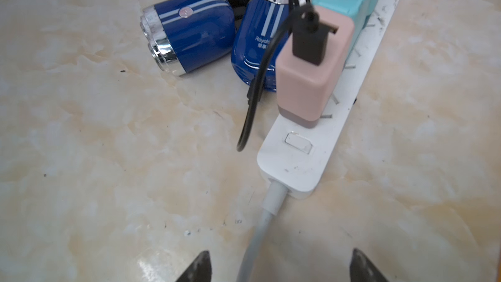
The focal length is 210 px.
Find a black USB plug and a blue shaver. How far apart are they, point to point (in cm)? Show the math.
Black USB plug: at (310, 41), depth ≈ 8.3 cm
Blue shaver: at (256, 49), depth ≈ 15.1 cm
Offset across the image ≈ 3.9 cm
Depth offset = 15.1 - 8.3 = 6.8 cm
Straight-line distance = √(offset across the image² + depth offset²) = √(3.9² + 6.8²) = 7.8 cm
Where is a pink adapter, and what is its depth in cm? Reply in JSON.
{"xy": [307, 73], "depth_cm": 9.2}
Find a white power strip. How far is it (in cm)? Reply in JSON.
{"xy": [293, 164], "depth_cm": 12.5}
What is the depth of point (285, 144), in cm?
13.0
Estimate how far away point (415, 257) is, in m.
0.130
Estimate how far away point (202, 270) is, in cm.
8.6
